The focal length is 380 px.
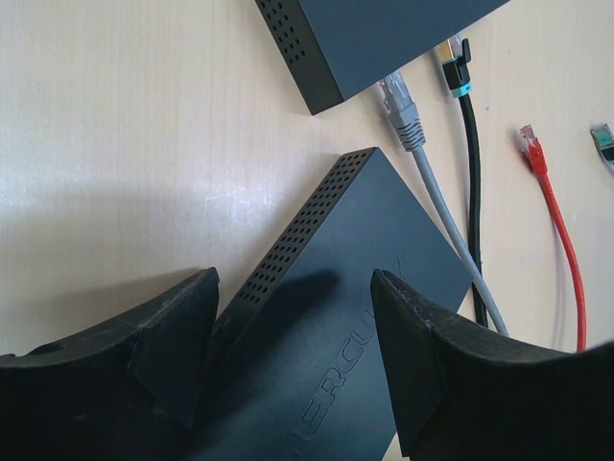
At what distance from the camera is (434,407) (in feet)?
0.26

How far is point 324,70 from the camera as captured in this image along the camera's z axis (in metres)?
0.15

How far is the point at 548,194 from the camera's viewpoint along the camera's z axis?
0.30m

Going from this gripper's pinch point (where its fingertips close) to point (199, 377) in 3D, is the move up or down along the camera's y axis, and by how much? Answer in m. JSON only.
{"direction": "down", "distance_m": 0.031}

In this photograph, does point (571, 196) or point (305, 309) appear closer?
point (305, 309)

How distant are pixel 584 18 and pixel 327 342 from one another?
38.0 cm

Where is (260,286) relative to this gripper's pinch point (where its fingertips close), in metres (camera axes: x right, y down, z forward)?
(-0.014, 0.004, 0.002)

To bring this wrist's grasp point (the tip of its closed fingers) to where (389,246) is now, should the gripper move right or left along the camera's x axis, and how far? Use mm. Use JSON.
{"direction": "right", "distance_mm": 42}

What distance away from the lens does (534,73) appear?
0.29 m

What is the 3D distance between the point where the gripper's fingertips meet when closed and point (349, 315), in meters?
0.03

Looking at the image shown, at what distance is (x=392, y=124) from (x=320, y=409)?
142 millimetres

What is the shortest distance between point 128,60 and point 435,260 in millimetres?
159

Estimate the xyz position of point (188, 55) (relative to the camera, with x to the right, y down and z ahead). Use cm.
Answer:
(-4.7, -7.0, 14.5)

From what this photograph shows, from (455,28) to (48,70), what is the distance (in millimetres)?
186

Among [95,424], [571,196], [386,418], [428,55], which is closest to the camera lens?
[95,424]

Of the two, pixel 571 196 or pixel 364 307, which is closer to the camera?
pixel 364 307

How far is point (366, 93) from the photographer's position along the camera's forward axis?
0.642 feet

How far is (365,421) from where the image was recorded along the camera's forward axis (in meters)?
0.17

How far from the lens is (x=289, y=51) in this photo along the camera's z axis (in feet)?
0.54

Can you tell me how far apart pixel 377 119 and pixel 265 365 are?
136 millimetres

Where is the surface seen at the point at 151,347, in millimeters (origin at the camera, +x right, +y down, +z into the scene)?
(-37, 26, 87)

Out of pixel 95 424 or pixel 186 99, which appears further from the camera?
pixel 186 99

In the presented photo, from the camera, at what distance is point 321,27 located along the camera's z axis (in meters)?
0.15

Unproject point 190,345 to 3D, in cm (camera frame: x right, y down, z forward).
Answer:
(-3.7, 3.4, 11.5)

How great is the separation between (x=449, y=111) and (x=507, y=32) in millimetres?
94

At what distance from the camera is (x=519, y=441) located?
0.05 m

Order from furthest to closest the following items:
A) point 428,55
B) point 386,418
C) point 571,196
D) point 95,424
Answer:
point 571,196 > point 428,55 > point 386,418 > point 95,424
